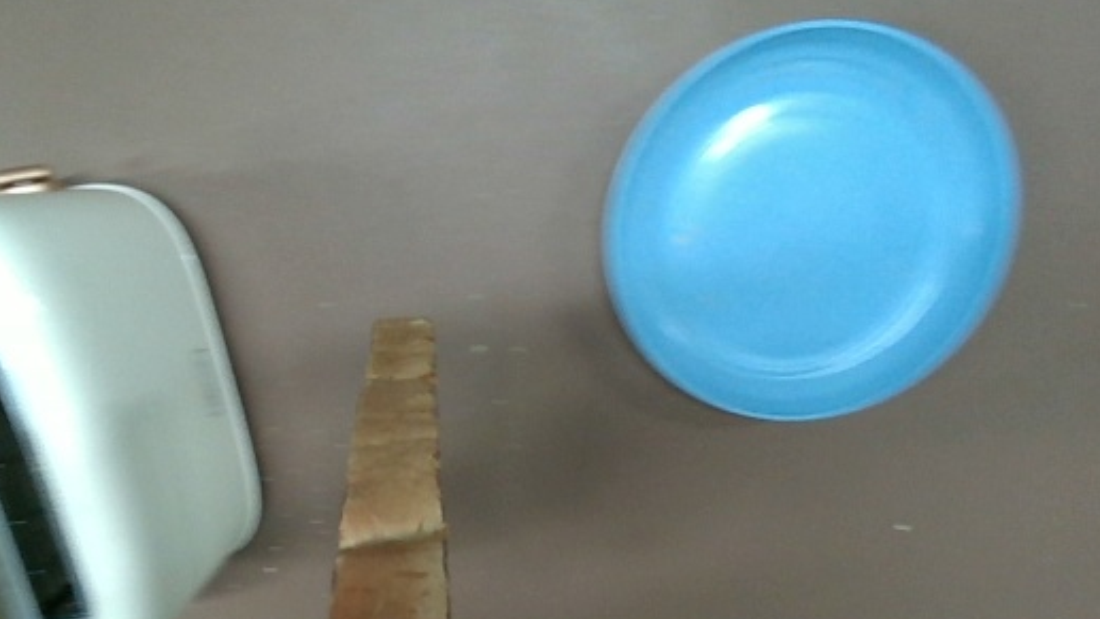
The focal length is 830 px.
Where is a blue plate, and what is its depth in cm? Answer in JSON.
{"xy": [815, 198], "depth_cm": 42.8}
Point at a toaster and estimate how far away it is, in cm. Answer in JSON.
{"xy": [41, 315], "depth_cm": 33.0}
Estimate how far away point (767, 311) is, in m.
0.448
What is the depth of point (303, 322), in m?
0.483
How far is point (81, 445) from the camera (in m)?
0.344
